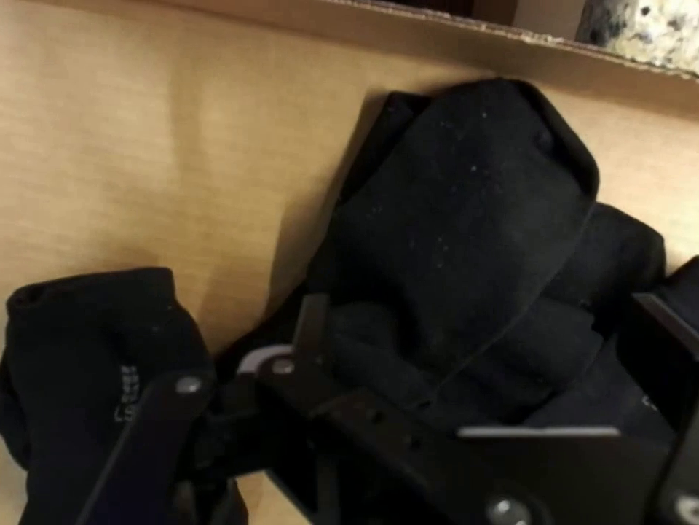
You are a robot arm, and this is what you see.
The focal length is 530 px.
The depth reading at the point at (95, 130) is 23 cm.
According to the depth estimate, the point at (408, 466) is 8 cm from the camera.
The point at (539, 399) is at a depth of 22 cm.
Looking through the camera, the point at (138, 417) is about 10 cm away.
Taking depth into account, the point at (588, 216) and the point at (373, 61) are 11 cm apart.
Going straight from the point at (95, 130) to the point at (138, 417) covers 17 cm.
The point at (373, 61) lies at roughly 22 cm from the camera.
